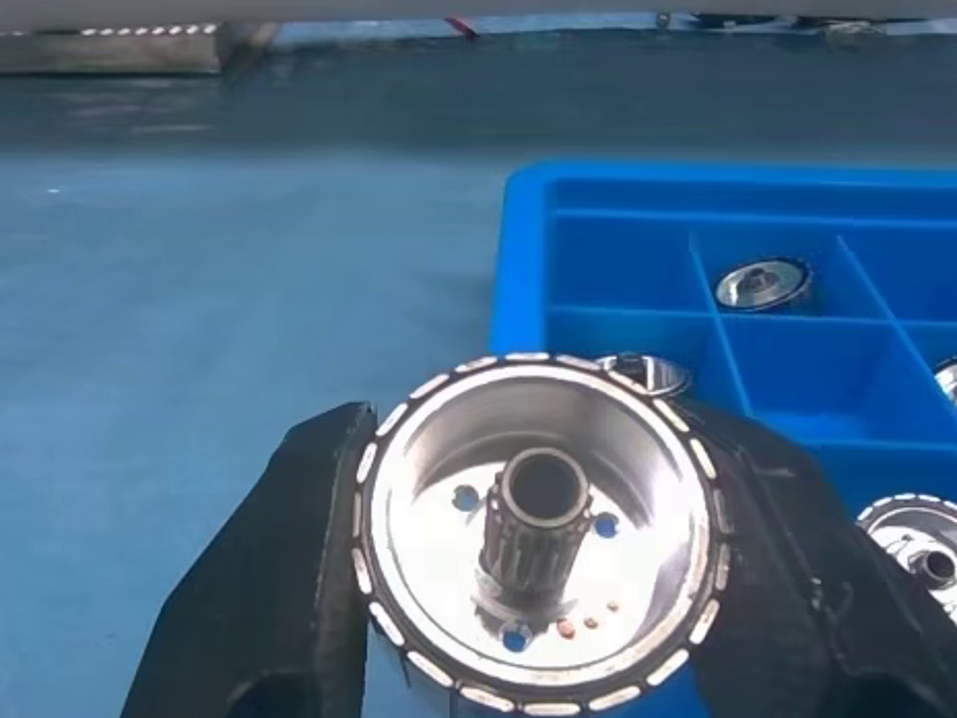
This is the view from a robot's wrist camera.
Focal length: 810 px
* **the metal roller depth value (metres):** 0.08
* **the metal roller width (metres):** 0.04
